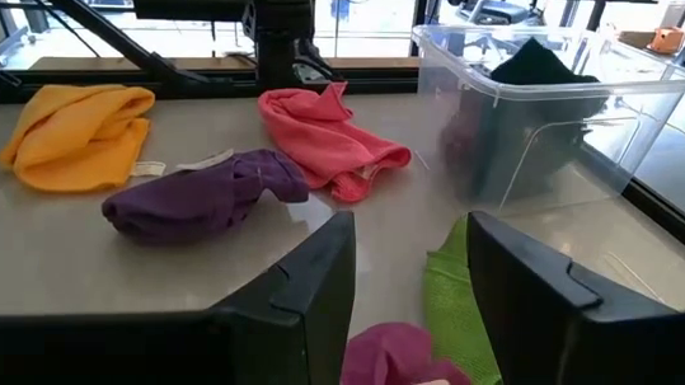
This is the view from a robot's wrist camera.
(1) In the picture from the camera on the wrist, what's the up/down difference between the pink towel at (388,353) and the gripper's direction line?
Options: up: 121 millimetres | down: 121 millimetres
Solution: down: 121 millimetres
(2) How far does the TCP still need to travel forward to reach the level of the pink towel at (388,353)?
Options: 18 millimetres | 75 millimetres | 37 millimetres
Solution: 75 millimetres
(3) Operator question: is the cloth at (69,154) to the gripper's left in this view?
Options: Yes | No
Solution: Yes
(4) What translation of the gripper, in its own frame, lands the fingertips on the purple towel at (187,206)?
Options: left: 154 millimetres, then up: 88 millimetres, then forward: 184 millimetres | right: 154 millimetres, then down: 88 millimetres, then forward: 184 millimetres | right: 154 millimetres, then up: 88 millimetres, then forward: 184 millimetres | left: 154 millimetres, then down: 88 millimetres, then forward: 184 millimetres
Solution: left: 154 millimetres, then down: 88 millimetres, then forward: 184 millimetres
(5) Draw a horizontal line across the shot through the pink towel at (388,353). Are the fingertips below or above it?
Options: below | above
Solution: above
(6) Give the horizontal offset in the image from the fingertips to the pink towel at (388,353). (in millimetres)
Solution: Left: 5 millimetres.
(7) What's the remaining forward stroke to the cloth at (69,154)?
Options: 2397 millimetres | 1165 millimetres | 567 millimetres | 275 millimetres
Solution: 275 millimetres
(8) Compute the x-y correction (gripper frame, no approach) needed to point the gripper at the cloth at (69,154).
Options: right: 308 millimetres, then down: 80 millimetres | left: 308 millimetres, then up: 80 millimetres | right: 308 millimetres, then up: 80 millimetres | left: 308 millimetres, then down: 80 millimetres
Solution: left: 308 millimetres, then down: 80 millimetres
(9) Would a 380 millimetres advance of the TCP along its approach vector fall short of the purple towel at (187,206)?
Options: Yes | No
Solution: No
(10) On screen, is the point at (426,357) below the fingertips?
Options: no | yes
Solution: yes
